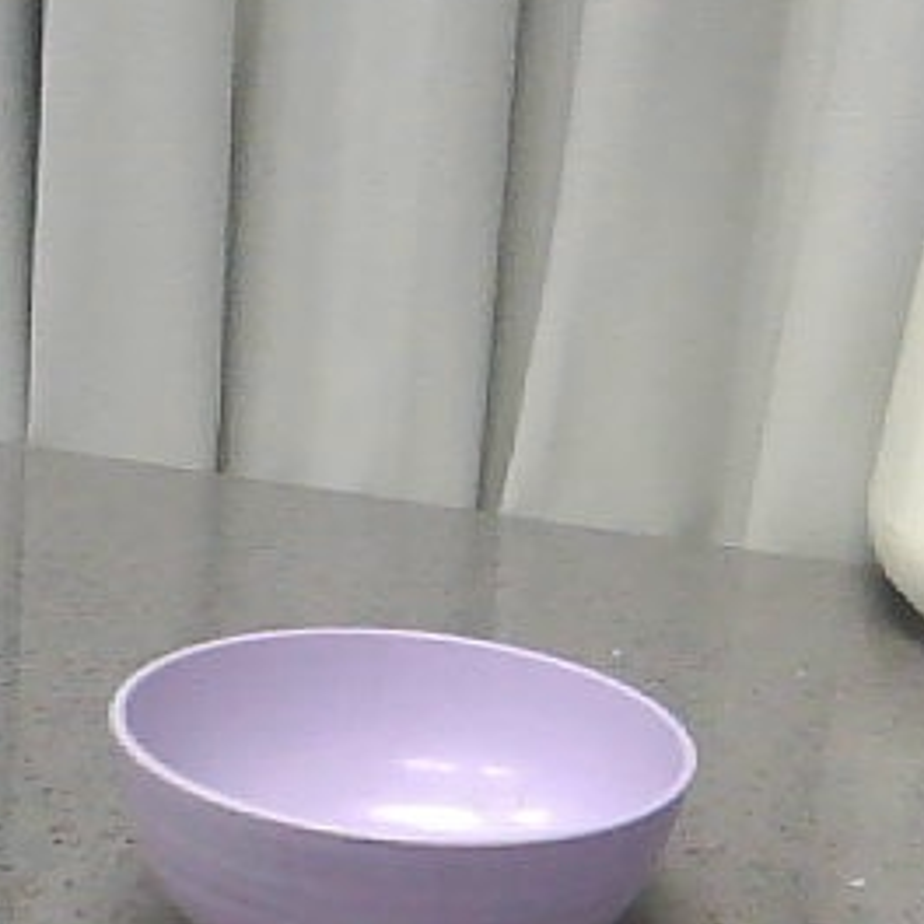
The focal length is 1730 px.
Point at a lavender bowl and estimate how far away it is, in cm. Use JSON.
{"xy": [509, 792], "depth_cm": 45.7}
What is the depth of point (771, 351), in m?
0.87
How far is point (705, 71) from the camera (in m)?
0.83
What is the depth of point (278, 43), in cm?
83.0
